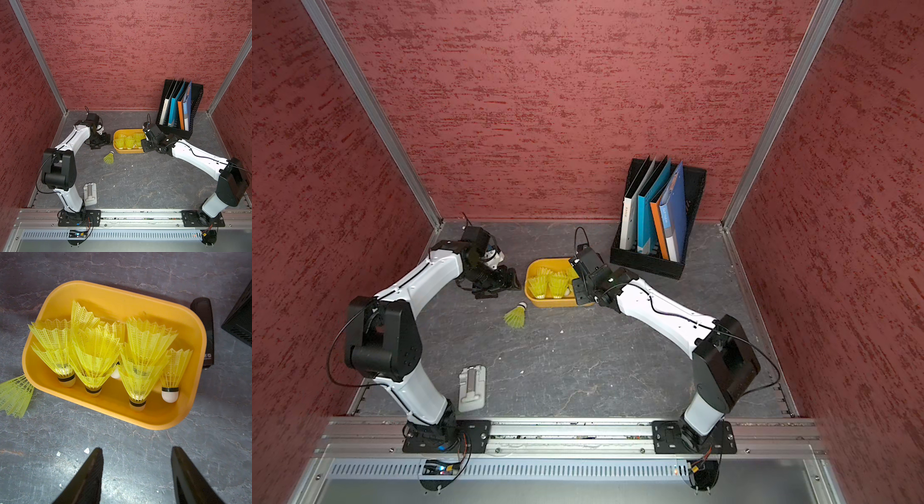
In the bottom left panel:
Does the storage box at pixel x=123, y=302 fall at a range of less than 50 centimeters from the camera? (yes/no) Yes.
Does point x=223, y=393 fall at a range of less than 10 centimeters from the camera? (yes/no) No.
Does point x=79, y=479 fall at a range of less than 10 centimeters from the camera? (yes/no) Yes.
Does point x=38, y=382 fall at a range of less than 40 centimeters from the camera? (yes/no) Yes.
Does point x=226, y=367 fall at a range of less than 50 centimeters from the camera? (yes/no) Yes.
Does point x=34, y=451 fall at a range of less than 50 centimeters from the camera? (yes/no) Yes.
